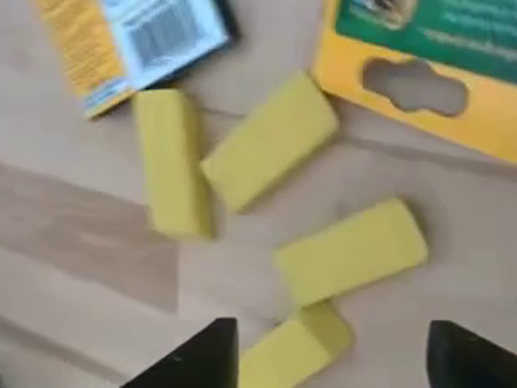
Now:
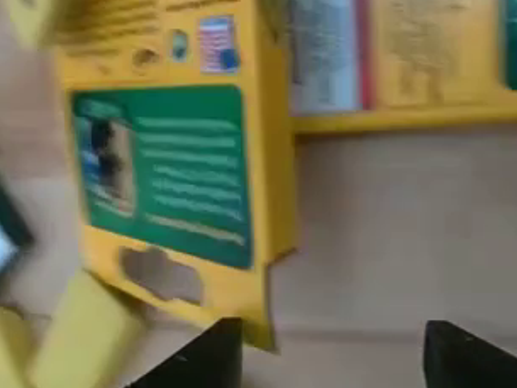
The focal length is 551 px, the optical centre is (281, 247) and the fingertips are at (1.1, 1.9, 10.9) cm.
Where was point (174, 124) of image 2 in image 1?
out of view
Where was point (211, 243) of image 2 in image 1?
[494, 60]
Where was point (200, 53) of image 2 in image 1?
out of view
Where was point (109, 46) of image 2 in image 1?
out of view
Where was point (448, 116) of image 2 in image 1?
out of view
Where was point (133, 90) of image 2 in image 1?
out of view
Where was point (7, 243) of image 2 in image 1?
[223, 33]
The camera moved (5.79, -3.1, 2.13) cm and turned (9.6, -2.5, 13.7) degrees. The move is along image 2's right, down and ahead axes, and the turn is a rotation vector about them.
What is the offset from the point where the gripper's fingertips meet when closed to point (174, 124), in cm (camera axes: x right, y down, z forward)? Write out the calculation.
Same point in image 1: out of view, so can't triangulate
Depth ≈ 10.8 cm
Right of the camera = (x − centre x) × depth / focal length = (174 − 281) × 10.8 / 551 = -2.1 cm
Down from the camera = (y − centre y) × depth / focal length = (124 − 247) × 10.8 / 551 = -2.4 cm
Offset = (right, down, depth) − fingertips = (-2.1, -2.4, 10.8) − (1.1, 1.9, 10.9) = (-3.2, -4.3, -0.1) cm
Is that point where the fingertips would close? no
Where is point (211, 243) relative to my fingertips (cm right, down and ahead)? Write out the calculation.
Same point in image 1: (494, 60)
Lens distortion: small
With the camera's turn undone = (494, 60) rotated by (-9.6, 2.5, -13.7) degrees = (473, 110)
Shift in x = 473 − 211 = 262 px
Pixels from centre = 473 − 281 = 192 px
Depth = (focal length × move right − pixels from centre × move ahead) / shift = (551 × 5.79 − 192 × 2.13) / 262 = (3190.29 − 408.96) / 262 = 2781.33 / 262 = 10.6 cm
Right of the camera = (x − centre x) × depth / focal length = (211 − 281) × 10.6 / 551 = -1.3 cm
Down from the camera = (y − centre y) × depth / focal length = (243 − 247) × 10.6 / 551 = -0.1 cm
Offset = (right, down, depth) − fingertips = (-1.3, -0.1, 10.6) − (1.1, 1.9, 10.9) = (-2.4, -2.0, -0.3) cm
Is that point where the fingertips would close? no
